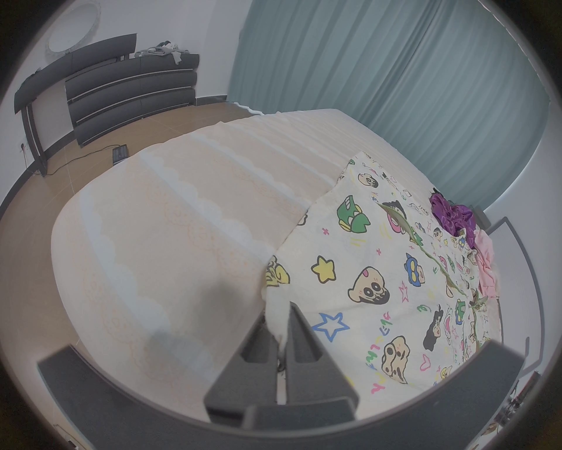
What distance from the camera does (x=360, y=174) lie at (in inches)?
9.67

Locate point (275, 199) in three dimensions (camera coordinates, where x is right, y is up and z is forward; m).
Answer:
(-0.005, 0.025, 0.145)

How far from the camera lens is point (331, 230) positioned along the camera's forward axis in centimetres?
13.1

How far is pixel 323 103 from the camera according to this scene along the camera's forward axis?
3.893ft

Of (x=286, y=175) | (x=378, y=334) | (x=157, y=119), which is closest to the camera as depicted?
(x=378, y=334)

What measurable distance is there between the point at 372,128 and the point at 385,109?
0.213m

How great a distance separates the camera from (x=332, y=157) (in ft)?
0.877

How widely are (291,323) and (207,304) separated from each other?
0.048 m

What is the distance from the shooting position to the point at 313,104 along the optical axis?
4.034ft

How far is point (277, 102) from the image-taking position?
1.372m

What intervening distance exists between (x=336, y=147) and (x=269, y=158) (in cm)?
20.8

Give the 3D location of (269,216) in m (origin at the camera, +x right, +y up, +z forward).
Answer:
(-0.009, 0.007, 0.129)

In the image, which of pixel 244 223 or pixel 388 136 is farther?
pixel 388 136

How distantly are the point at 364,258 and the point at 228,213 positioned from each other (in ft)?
0.406

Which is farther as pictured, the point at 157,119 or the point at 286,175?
the point at 157,119

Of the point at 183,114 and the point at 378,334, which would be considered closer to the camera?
the point at 378,334

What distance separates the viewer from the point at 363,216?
0.514ft

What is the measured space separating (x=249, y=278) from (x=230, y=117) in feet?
5.454

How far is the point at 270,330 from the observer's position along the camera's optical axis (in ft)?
0.211

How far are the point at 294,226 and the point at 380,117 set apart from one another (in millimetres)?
1559

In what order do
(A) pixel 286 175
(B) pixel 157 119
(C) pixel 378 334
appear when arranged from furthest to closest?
(B) pixel 157 119 → (A) pixel 286 175 → (C) pixel 378 334

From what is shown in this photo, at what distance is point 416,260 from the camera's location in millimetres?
159

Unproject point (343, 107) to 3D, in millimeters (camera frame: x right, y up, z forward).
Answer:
(584, 1074, 1121)
